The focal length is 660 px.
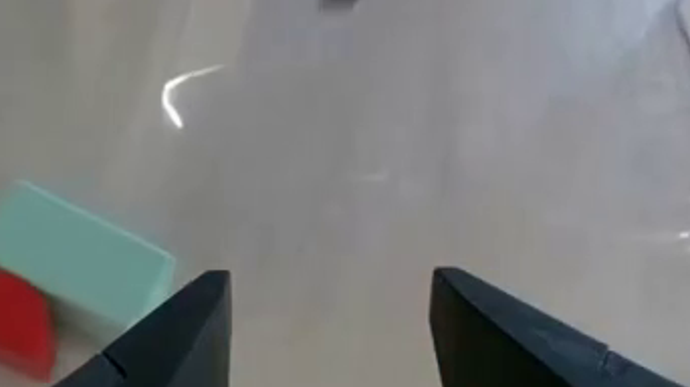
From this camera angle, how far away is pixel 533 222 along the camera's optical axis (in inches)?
11.69

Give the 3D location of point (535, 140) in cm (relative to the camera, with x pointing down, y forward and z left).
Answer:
(-2.5, 32.0, -8.9)

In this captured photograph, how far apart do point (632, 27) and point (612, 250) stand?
150mm

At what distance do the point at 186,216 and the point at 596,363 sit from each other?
0.20m

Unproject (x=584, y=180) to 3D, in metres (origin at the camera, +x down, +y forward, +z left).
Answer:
(-0.006, 0.317, -0.110)

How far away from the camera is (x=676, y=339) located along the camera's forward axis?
0.947ft

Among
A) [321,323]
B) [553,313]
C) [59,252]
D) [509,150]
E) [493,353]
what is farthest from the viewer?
[509,150]

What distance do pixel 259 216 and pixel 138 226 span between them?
47 mm

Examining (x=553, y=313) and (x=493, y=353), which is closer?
(x=493, y=353)

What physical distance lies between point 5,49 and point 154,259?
126 millimetres

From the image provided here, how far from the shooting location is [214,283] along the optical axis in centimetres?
9.7

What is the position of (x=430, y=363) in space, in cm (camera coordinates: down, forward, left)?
(6.4, 25.1, -3.2)

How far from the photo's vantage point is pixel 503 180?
0.995 ft

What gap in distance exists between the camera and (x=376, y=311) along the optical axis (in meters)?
0.26

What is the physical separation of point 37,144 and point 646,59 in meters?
0.31

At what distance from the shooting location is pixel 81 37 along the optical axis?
10.86 inches

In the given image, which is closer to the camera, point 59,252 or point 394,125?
point 59,252

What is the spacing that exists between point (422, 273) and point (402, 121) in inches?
2.90

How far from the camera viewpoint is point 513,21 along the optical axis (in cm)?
35.7

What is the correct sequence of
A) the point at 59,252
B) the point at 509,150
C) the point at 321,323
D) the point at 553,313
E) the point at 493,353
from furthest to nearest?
1. the point at 509,150
2. the point at 553,313
3. the point at 321,323
4. the point at 59,252
5. the point at 493,353

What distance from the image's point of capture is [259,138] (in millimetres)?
277

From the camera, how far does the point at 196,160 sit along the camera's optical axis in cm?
26.4

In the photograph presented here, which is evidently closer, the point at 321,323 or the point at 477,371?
the point at 477,371
